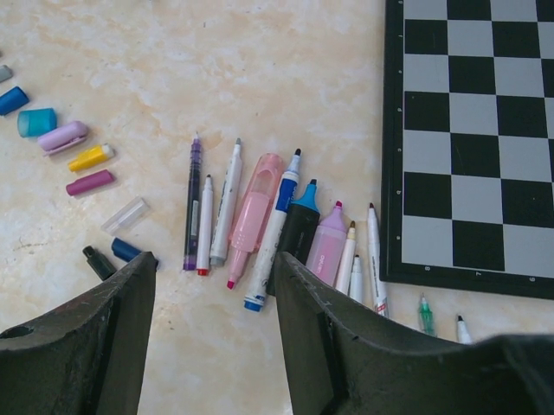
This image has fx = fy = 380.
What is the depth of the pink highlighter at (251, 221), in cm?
31.8
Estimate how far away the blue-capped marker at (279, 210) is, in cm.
31.6
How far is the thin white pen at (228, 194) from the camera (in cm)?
33.0
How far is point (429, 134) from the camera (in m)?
0.297
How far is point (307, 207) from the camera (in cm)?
29.7
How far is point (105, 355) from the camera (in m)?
0.082
